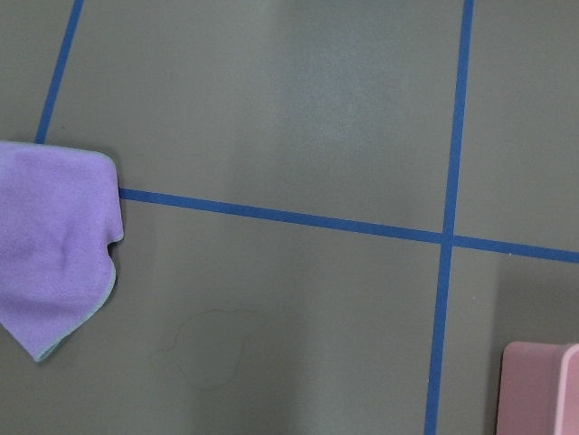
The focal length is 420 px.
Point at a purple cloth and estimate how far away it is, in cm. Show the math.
Pixel: (59, 192)
Edges: (61, 148), (61, 338)
Apparent size = 338 - 148 = 190 px
Actual size ≈ 16.8 cm
Depth = focal length × actual size / apparent size = 420 × 16.8 / 190 = 37.1 cm
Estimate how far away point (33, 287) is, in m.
0.352
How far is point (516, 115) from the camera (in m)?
0.398
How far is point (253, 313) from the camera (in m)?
0.375
